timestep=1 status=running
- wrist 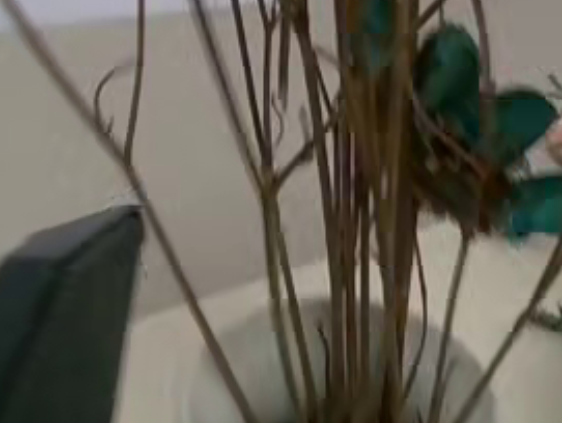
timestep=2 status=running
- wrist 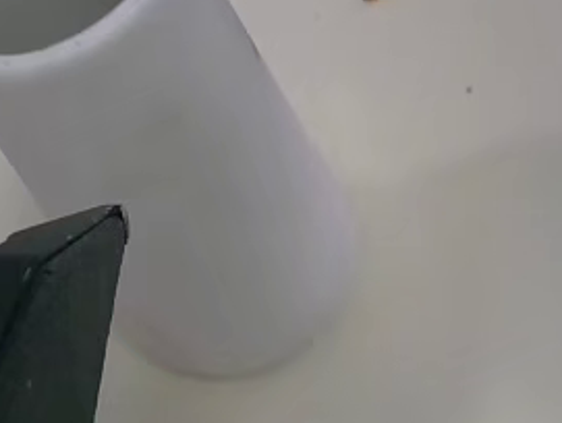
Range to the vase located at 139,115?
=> The distance from the camera to the vase located at 139,115 is 6.8 inches.
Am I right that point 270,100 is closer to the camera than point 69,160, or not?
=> nope
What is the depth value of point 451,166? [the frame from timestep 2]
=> Point 451,166 is at a depth of 11.1 inches.
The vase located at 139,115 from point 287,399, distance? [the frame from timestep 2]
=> In the real scene, the vase located at 139,115 and point 287,399 are separated by 4.8 inches, point to point.
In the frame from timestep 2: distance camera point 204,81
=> The range from the camera to point 204,81 is 7.1 inches.
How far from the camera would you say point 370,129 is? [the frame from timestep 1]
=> The camera sees point 370,129 at a depth of 5.2 inches.
